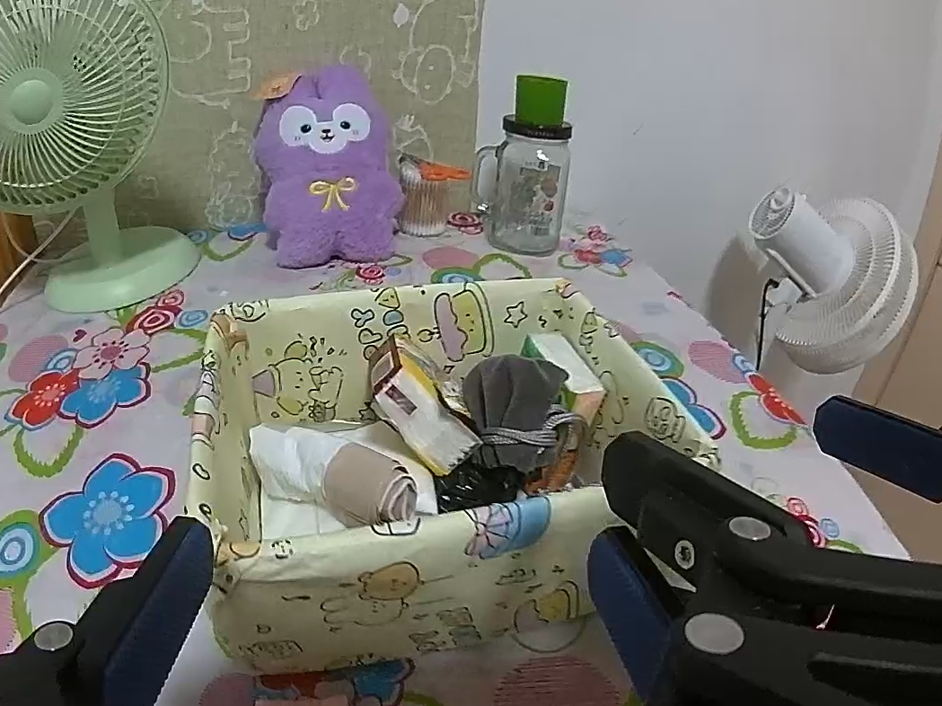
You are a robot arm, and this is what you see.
### what is distance of the grey drawstring pouch seen at 514,400 to the camera
Roughly is fine. Write numbers in words.
Nine inches.

### What's the actual width across the purple plush toy seen at 330,171? Roughly is fine. Write numbers in words.
Five inches.

### Who is nearer to the camera, the green desk fan seen at 51,126 or the pale yellow fabric basket seen at 392,588?
The pale yellow fabric basket.

